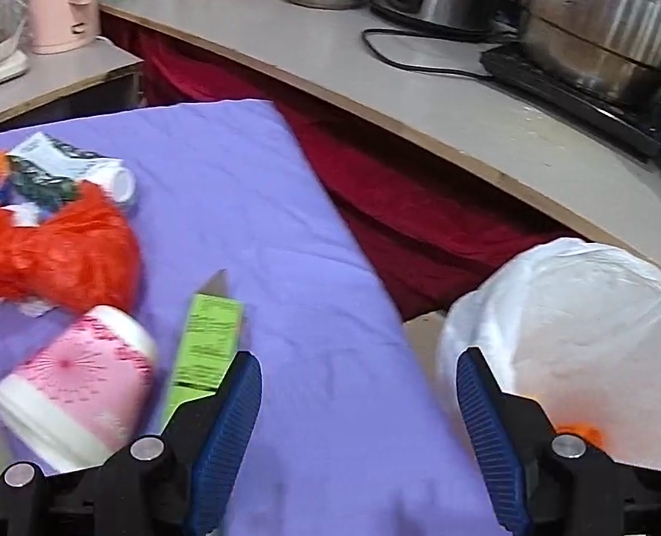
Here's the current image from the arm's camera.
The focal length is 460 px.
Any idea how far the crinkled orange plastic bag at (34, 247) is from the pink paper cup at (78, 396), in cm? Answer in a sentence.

The distance of the crinkled orange plastic bag at (34, 247) from the pink paper cup at (78, 396) is about 10.2 centimeters.

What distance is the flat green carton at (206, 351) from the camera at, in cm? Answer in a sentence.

In camera coordinates, the flat green carton at (206, 351) has a depth of 23.5 centimeters.

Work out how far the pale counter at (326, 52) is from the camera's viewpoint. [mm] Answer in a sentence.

From the viewpoint of this photo, the pale counter at (326, 52) is 581 millimeters away.

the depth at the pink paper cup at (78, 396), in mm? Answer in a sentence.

The depth of the pink paper cup at (78, 396) is 191 millimeters.

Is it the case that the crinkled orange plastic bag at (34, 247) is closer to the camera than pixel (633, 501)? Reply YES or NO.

NO

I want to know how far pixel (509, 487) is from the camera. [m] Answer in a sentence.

From the viewpoint of this photo, pixel (509, 487) is 0.076 meters away.

